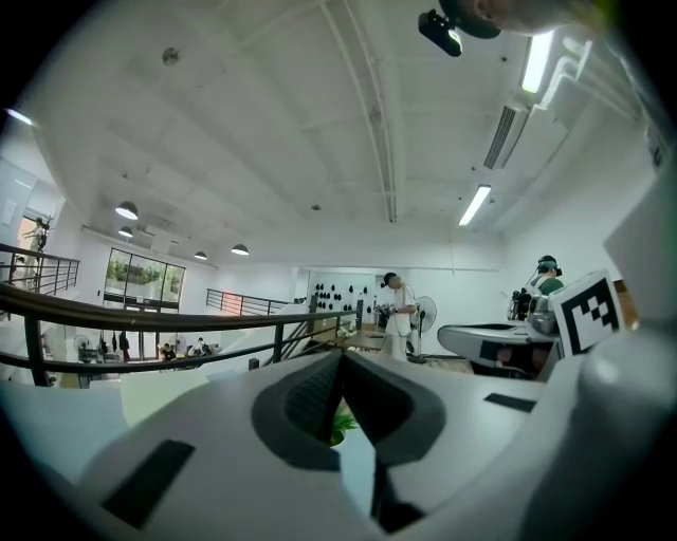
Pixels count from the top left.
- range to point (x=463, y=278): 3.12 meters
- farthest of point (x=426, y=172) and point (x=276, y=205): point (x=276, y=205)
- point (x=245, y=303) observed depth: 5.24 meters
- point (x=199, y=306) depth from viewpoint: 5.49 meters
- point-to-point distance point (x=199, y=306)–point (x=463, y=278): 9.28 meters
- shallower of point (x=480, y=260) and point (x=258, y=242): point (x=480, y=260)
